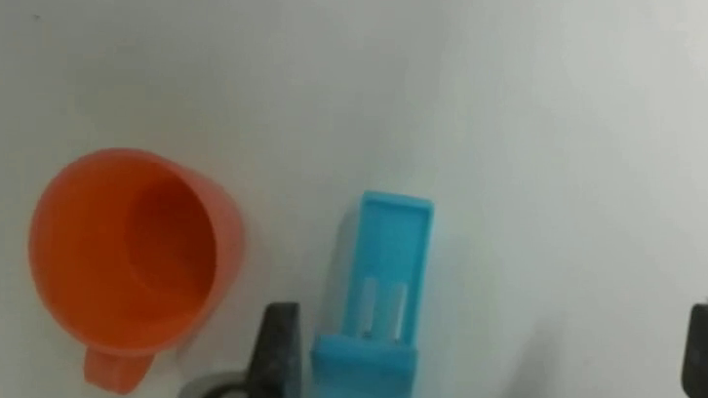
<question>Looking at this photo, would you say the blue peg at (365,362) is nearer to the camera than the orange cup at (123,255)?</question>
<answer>yes</answer>
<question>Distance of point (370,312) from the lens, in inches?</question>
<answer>8.4 inches</answer>
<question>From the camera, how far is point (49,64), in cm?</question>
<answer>24.4 centimeters</answer>
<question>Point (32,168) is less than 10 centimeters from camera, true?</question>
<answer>no</answer>
